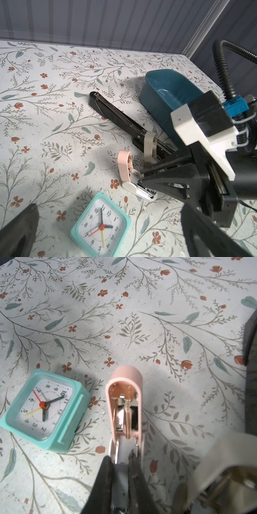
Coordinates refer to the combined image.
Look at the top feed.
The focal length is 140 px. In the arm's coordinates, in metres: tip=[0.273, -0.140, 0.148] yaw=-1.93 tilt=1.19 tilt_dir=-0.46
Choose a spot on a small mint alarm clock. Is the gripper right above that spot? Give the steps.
Small mint alarm clock: at (100, 227)
Where the gripper would land: (84, 235)
Offset right in the image ~ 0.020 m
Offset up in the image ~ 0.009 m
Image right, in the arm's axes = (cos(yaw), sin(yaw)) = (cos(-1.93), sin(-1.93)) = (-0.352, -0.936)
Image up, in the arm's axes = (-sin(yaw), cos(yaw)) = (0.936, -0.352)
Move = offset right * image right + offset up * image up = 0.020 * (-0.352, -0.936) + 0.009 * (0.936, -0.352) = (0.001, -0.022) m
New position = tip + move = (0.273, -0.140) + (0.001, -0.022) = (0.274, -0.162) m
Length of the move = sqrt(0.001**2 + (-0.022)**2) = 0.022 m
Lined up (within 0.02 m)? 0.022 >= 0.02, so no
